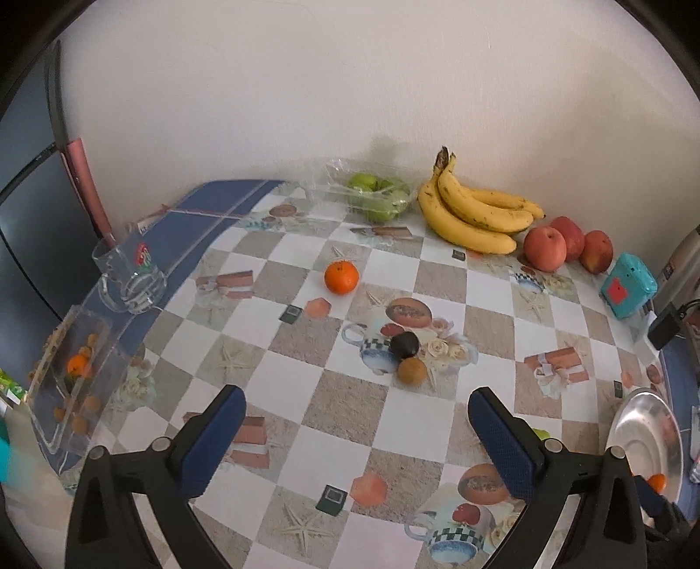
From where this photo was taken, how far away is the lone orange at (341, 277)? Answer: 11.7 in
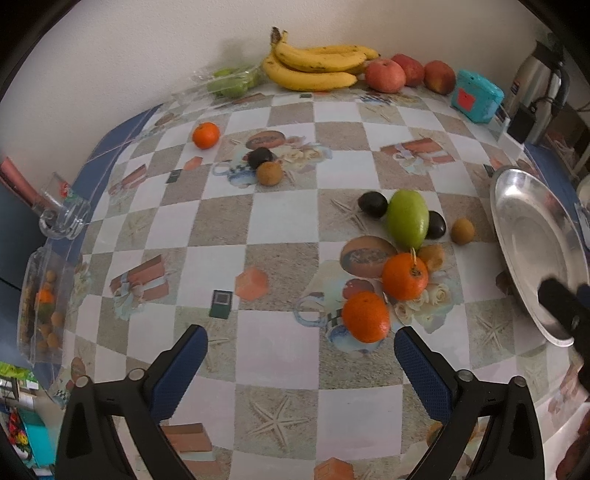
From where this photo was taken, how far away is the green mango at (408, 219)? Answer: 6.4 in
